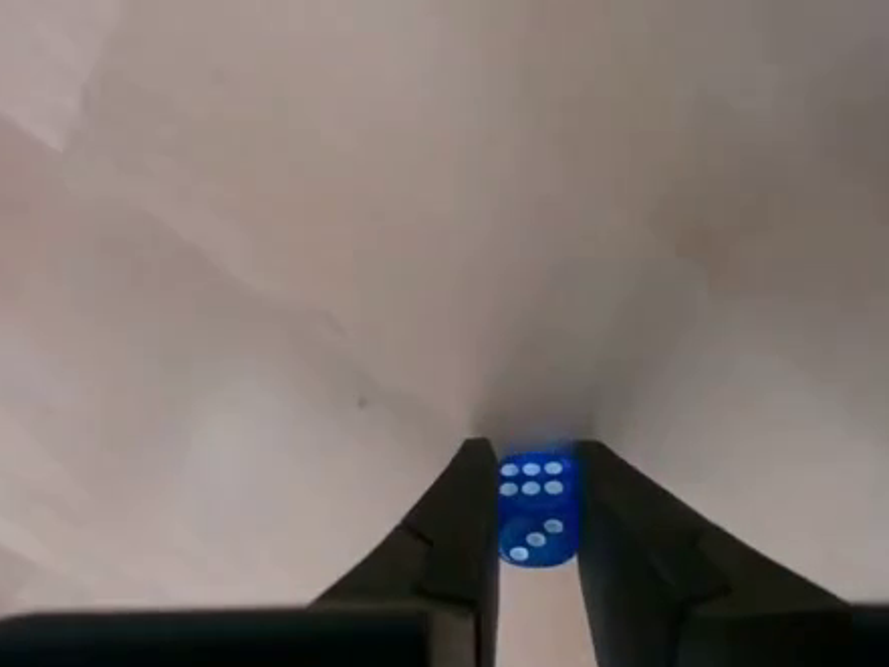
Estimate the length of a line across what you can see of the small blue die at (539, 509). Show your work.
Actual size ~ 1.8 cm
Endpoints: (539, 452), (539, 567)
Size in pixels = 567 - 452 = 115 px
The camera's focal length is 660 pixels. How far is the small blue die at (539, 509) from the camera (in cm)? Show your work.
Depth = focal length * actual size / size in pixels = 660 * 1.8 / 115 = 10.3 cm
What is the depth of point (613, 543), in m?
0.080
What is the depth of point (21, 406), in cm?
11.5
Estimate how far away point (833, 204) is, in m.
0.083
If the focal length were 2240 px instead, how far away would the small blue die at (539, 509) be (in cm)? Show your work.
Depth = focal length * actual size / size in pixels = 2240 * 1.8 / 115 = 35.1 cm
